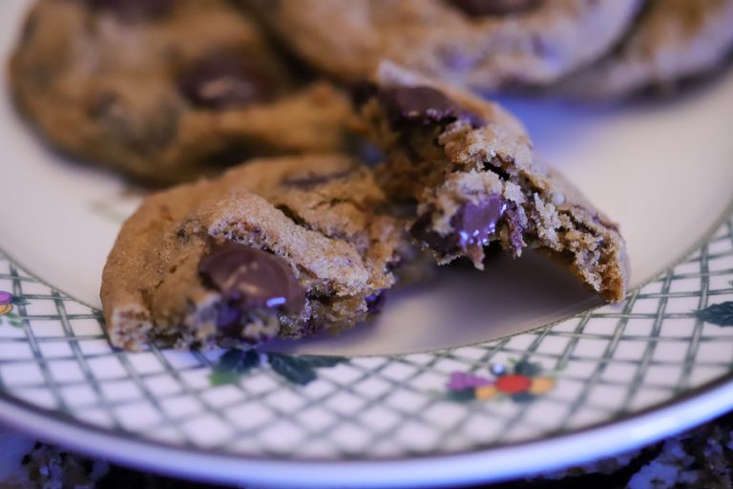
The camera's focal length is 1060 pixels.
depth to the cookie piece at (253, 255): 0.171m
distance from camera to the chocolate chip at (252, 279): 0.167m
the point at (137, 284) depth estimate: 0.178m
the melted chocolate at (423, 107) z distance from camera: 0.197m
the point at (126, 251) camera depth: 0.188m
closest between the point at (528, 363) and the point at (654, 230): the point at (528, 363)
